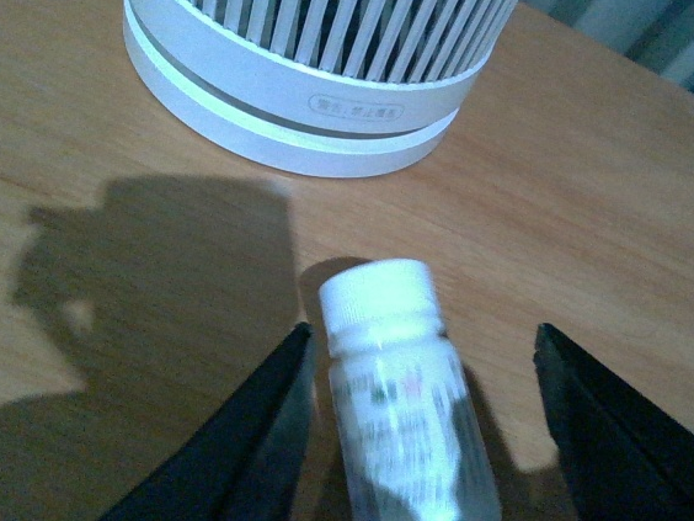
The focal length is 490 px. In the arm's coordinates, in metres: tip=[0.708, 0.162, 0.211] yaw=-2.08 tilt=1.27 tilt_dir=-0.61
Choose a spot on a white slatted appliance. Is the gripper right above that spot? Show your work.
White slatted appliance: at (332, 41)
Going straight down, the gripper lands at: (391, 375)
Offset right in the image ≈ -0.029 m
Offset up in the image ≈ 0.095 m
Image right, in the arm's axes = (cos(yaw), sin(yaw)) = (cos(-2.08), sin(-2.08)) = (-0.487, -0.873)
Image up, in the arm's axes = (-sin(yaw), cos(yaw)) = (0.873, -0.487)
Move = offset right × image right + offset up × image up = -0.029 × (-0.487, -0.873) + 0.095 × (0.873, -0.487) = (0.097, -0.021) m
New position = tip + move = (0.708, 0.162) + (0.097, -0.021) = (0.805, 0.141) m
Length of the move = √(0.097² + (-0.021)²) = 0.099 m
Lined up (within 0.02 m)? 0.099 ≥ 0.02, so no
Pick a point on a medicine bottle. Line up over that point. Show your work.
Medicine bottle: at (400, 410)
Going straight down, the gripper lands at: (391, 375)
Offset right in the image ≈ 0.002 m
Offset up in the image ≈ -0.007 m
Image right, in the arm's axes = (cos(yaw), sin(yaw)) = (cos(-2.08), sin(-2.08)) = (-0.487, -0.873)
Image up, in the arm's axes = (-sin(yaw), cos(yaw)) = (0.873, -0.487)
Move = offset right × image right + offset up × image up = 0.002 × (-0.487, -0.873) + (-0.007) × (0.873, -0.487) = (-0.007, 0.002) m
New position = tip + move = (0.708, 0.162) + (-0.007, 0.002) = (0.701, 0.164) m
Length of the move = √((-0.007)² + 0.002²) = 0.007 m
Already lined up (within 0.02 m)? 0.007 < 0.02, so yes
